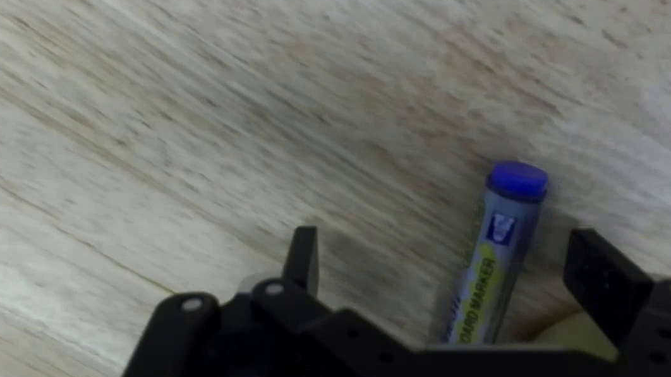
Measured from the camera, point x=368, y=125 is 15.2 cm away.
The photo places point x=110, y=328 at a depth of 20.2 cm.
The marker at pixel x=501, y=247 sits 14.3 cm from the camera.
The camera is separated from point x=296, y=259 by 13.3 cm.
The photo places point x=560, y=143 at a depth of 14.6 cm.
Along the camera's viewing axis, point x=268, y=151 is 16.1 cm out.
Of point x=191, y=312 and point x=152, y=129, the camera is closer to point x=191, y=312.
